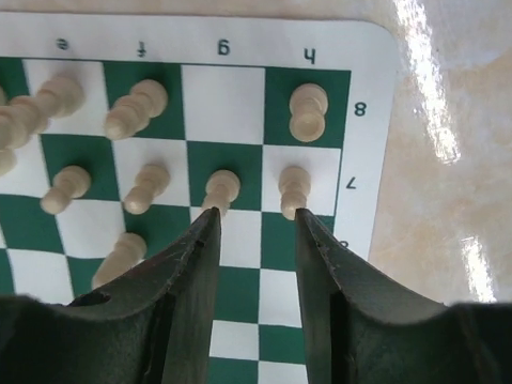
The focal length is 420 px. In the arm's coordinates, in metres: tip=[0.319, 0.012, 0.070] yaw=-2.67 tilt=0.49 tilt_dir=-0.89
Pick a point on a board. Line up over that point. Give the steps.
Board: pixel (229, 72)
Where the gripper would land: (271, 158)
Offset right in the picture ≈ -0.019 m
Offset up in the picture ≈ 0.041 m
Picture right, in the arm's axes = (cos(yaw), sin(yaw)) = (cos(-2.67), sin(-2.67)) = (-0.891, -0.454)
Picture up, in the arm's axes = (-sin(yaw), cos(yaw)) = (0.454, -0.891)
Move = offset right × picture right + offset up × picture up = -0.019 × (-0.891, -0.454) + 0.041 × (0.454, -0.891) = (0.036, -0.028) m
Target = tip + move = (0.319, 0.012) + (0.036, -0.028) = (0.355, -0.016) m
Distance to move = √(0.036² + (-0.028)²) = 0.046 m
Lined up to begin with (within 0.02 m)? 0.046 ≥ 0.02, so no
